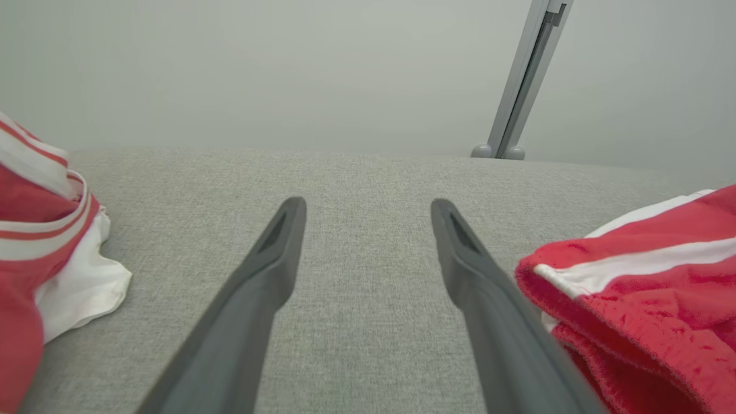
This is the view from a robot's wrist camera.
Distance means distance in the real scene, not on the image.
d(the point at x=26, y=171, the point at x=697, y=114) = 37 inches
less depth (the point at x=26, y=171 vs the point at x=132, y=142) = The point at x=26, y=171
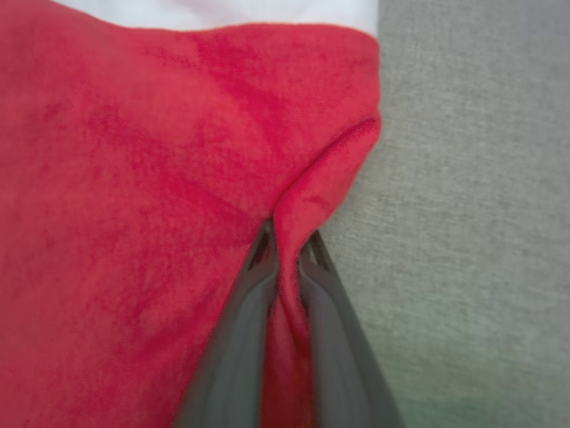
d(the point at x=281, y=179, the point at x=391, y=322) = 2 inches
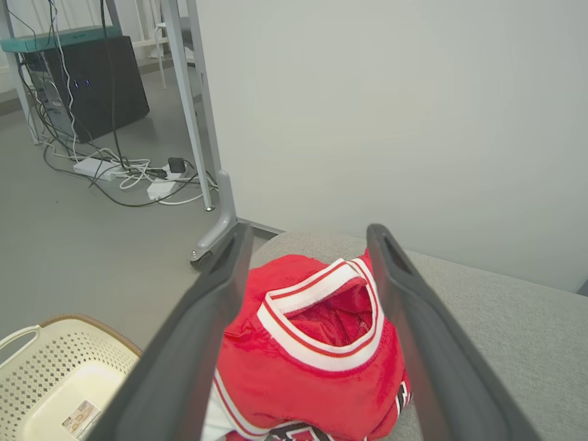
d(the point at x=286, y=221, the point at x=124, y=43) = 63 inches
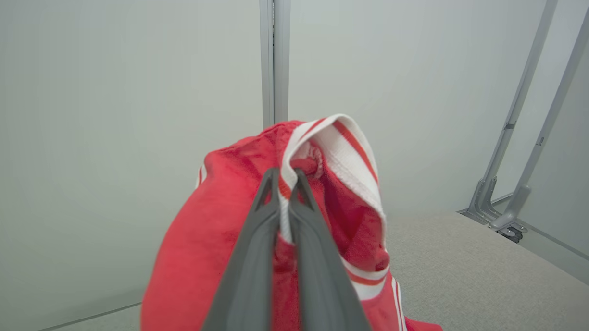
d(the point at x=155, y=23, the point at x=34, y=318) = 23 inches
